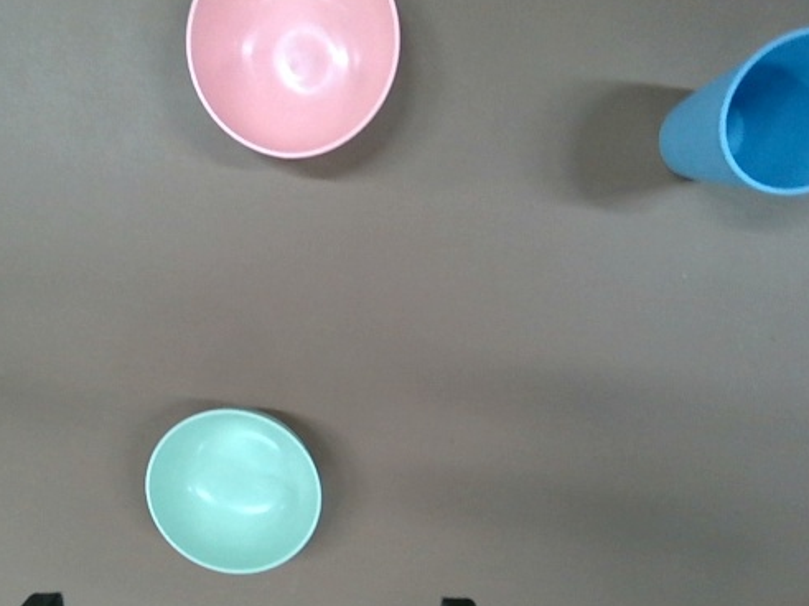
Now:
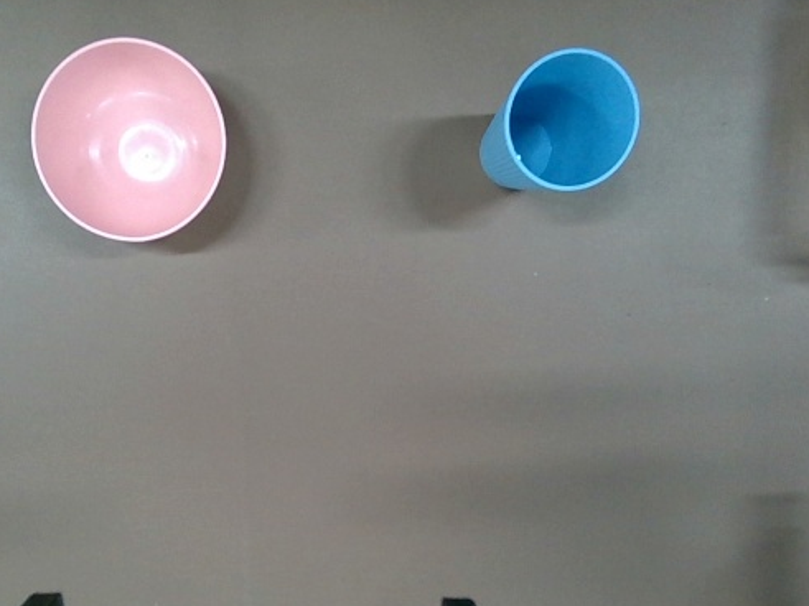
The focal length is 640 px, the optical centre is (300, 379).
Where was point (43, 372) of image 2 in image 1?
[144, 274]
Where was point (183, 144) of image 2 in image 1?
[344, 59]
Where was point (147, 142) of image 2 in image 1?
[305, 49]
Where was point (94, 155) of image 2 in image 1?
[246, 51]
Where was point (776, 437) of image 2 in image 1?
out of view
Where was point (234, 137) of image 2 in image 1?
[398, 61]
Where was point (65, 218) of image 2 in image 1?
[198, 115]
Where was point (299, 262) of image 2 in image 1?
[434, 212]
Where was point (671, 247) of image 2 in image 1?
out of view
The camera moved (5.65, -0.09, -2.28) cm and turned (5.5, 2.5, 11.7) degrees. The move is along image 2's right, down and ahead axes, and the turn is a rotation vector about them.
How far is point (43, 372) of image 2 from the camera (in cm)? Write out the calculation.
Same point in image 1: (144, 274)
Lens distortion: small
Without the rotation = (144, 274) rotated by (-5.5, -2.5, -11.7) degrees = (104, 372)
Parallax in x = 104 - 43 = 61 px
Pixels from centre = 104 - 300 = -196 px
Depth = (focal length · move right - pixels from centre · move ahead) / parallax = (640 · 5.65 - (-196) · (-2.28)) / 61 = (3616 - 446.88) / 61 = 3169.12 / 61 = 52.0 cm
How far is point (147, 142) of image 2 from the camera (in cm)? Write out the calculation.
Same point in image 1: (305, 49)
Lens distortion: small
Without the rotation = (305, 49) rotated by (-5.5, -2.5, -11.7) degrees = (219, 130)
Parallax in x = 219 - 147 = 72 px
Pixels from centre = 219 - 300 = -81 px
Depth = (focal length · move right - pixels from centre · move ahead) / parallax = (640 · 5.65 - (-81) · (-2.28)) / 72 = (3616 - 184.68) / 72 = 3431.32 / 72 = 47.7 cm
